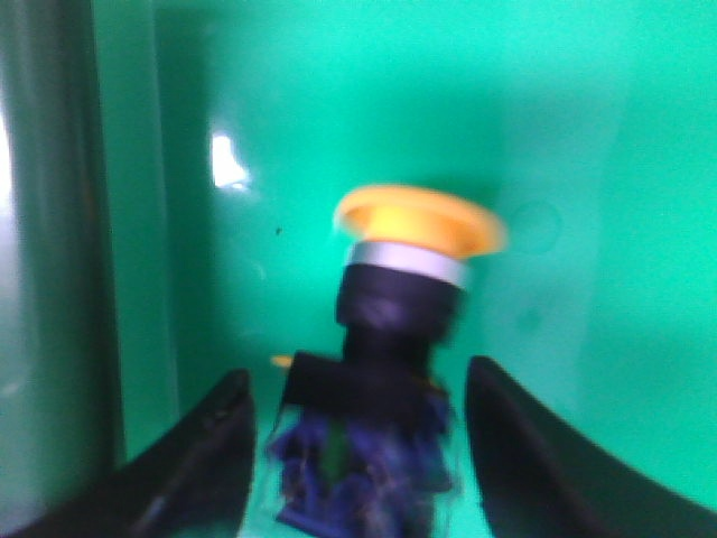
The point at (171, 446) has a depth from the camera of 8.5 cm.
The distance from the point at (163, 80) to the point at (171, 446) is 9.6 cm.
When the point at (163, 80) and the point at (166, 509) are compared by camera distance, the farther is the point at (163, 80).
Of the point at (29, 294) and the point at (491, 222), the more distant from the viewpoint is the point at (491, 222).
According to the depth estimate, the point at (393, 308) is 11.1 cm from the camera.
